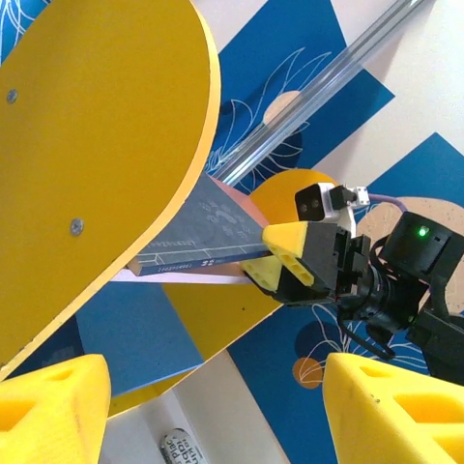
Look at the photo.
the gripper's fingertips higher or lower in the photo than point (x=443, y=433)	higher
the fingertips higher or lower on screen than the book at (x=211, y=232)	lower
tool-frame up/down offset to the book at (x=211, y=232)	6.4 cm down
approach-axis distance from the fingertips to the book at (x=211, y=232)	21.1 cm
